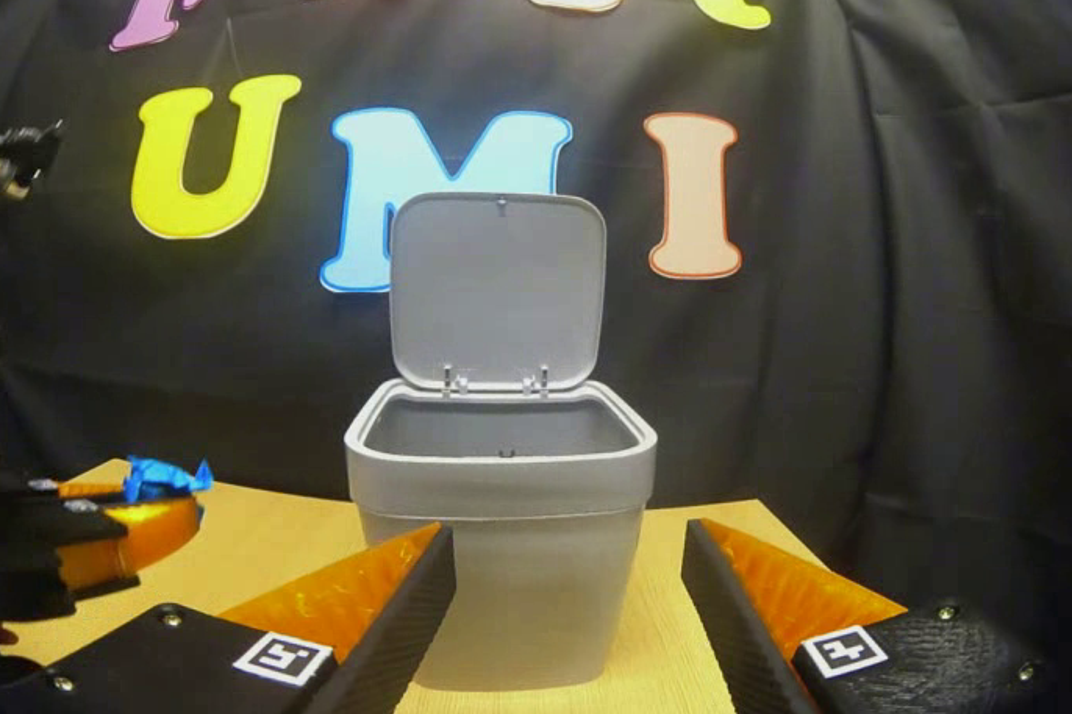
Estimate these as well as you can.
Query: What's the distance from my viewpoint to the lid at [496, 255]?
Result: 0.425 meters
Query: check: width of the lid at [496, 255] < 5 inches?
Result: No
